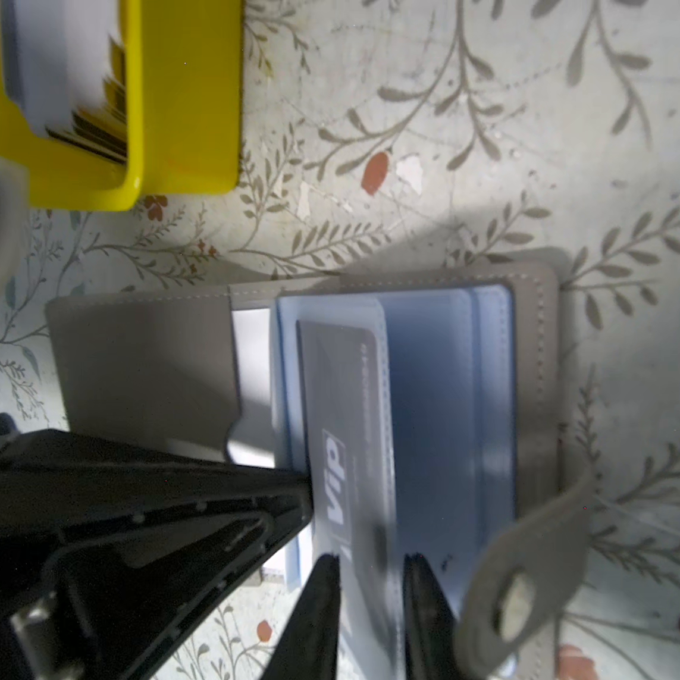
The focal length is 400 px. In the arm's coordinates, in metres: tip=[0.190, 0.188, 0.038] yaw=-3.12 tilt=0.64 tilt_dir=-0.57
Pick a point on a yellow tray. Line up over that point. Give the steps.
Yellow tray: at (179, 35)
Going straight down, the gripper lands at: (370, 575)
Error right in the picture ≈ -0.054 m
Error up in the picture ≈ 0.124 m
Picture right, in the arm's axes = (cos(yaw), sin(yaw)) = (cos(-3.12), sin(-3.12)) = (-1.000, -0.022)
Picture up, in the arm's axes = (-sin(yaw), cos(yaw)) = (0.022, -1.000)
Move = error right × picture right + error up × picture up = -0.054 × (-1.000, -0.022) + 0.124 × (0.022, -1.000) = (0.057, -0.123) m
Target = tip + move = (0.190, 0.188) + (0.057, -0.123) = (0.247, 0.065) m
Length of the move = √(0.057² + (-0.123)²) = 0.136 m
Lined up before moving (within 0.02 m)? 0.136 ≥ 0.02, so no
